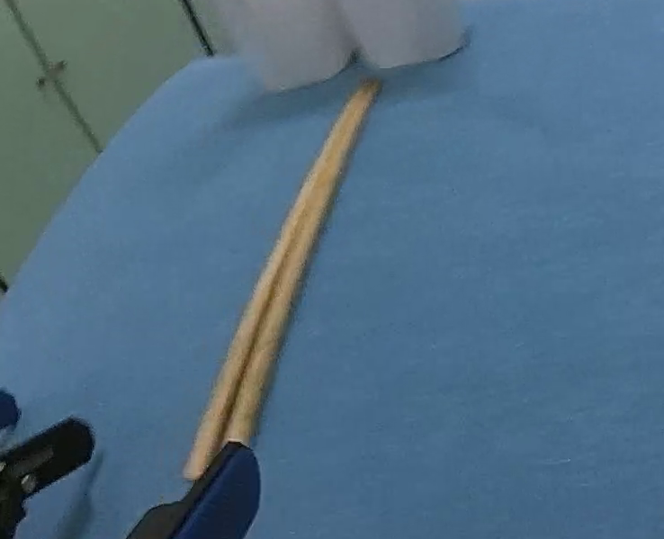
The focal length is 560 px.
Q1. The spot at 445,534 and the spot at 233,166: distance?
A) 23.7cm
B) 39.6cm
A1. A) 23.7cm

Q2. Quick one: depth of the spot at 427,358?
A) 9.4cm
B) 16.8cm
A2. B) 16.8cm

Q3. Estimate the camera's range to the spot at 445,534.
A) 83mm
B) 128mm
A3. B) 128mm

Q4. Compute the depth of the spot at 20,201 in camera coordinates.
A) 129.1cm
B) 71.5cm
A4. A) 129.1cm

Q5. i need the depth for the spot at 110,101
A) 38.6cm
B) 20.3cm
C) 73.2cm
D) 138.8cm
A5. D) 138.8cm

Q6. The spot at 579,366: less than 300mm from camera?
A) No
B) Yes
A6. B) Yes

